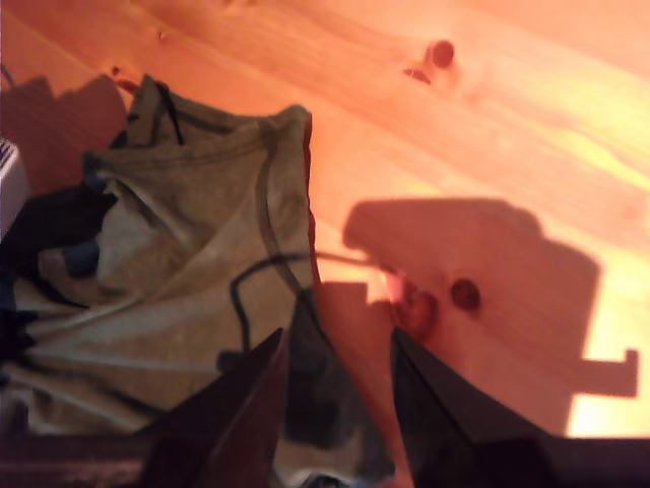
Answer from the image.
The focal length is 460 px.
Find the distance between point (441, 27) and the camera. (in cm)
About 25.5 centimeters.
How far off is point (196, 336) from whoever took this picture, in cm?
25.7 centimeters.
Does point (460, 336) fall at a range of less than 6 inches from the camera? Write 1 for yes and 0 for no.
0
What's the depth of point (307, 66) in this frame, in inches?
10.9 inches from the camera.
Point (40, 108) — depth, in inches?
Looks like 13.3 inches.
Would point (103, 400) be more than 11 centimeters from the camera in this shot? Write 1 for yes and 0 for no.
1
